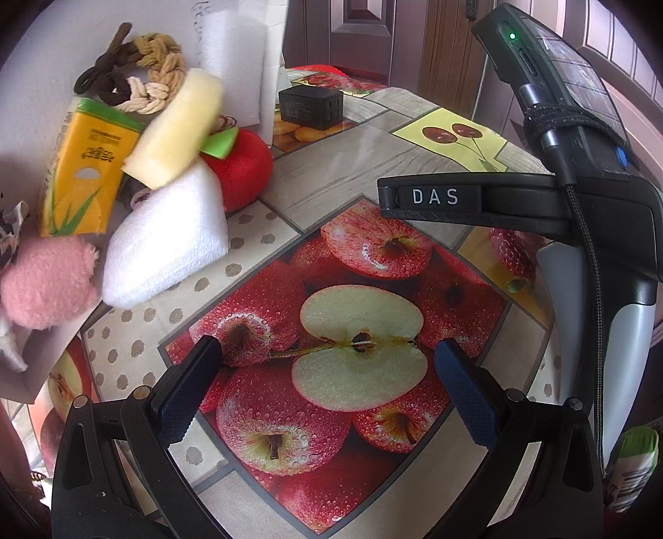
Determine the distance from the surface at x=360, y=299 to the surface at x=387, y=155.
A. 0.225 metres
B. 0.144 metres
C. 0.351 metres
B
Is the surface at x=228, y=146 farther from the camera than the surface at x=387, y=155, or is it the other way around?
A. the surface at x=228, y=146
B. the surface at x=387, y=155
B
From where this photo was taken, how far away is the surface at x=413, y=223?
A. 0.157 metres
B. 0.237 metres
A
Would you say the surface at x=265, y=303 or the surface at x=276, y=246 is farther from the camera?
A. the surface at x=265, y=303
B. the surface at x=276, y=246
B
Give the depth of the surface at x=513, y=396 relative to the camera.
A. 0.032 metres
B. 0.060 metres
B
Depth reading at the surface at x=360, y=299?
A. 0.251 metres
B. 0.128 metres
B
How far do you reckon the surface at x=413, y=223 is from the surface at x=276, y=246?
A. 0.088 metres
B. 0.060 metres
A
